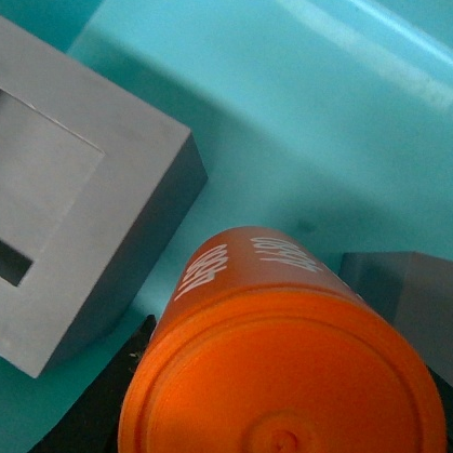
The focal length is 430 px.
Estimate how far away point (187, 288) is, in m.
0.080
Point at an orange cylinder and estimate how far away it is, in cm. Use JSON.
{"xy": [271, 381], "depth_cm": 5.9}
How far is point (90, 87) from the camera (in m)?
0.135
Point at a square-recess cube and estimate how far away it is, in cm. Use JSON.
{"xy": [29, 189], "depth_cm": 14.7}
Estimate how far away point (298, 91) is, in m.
0.212
